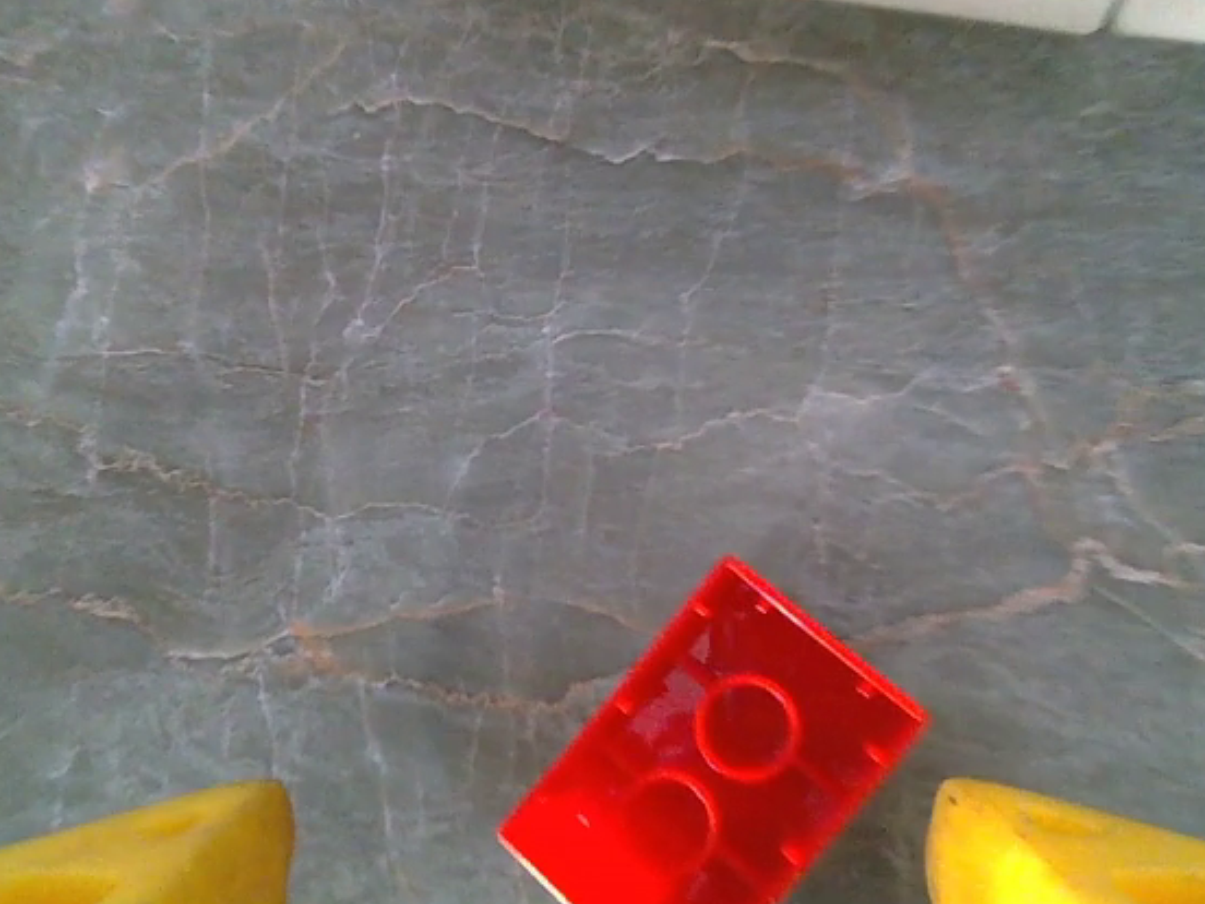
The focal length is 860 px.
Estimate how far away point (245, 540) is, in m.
0.151
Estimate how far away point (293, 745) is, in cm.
14.4
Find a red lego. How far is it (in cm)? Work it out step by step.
Location: (738, 747)
Edge pixels: (608, 701), (806, 865)
Apparent span = sqrt((806 - 608)^2 + (865 - 701)^2) = 257 px
True span ≈ 3.1 cm
Distance from the camera = focal length * true span / apparent span = 860 * 3.1 / 257 = 10.4 cm
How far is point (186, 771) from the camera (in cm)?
14.7
